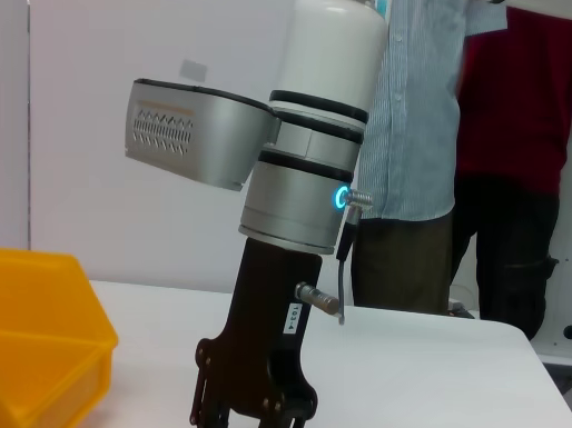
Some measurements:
| the surface at 147,358 range from camera (inches) | 24.4 |
| measured depth of the surface at 474,76 (inches) | 58.1 |
| the surface at 411,244 depth value (inches) | 43.8 |
| the surface at 315,118 depth (inches) | 14.1 |
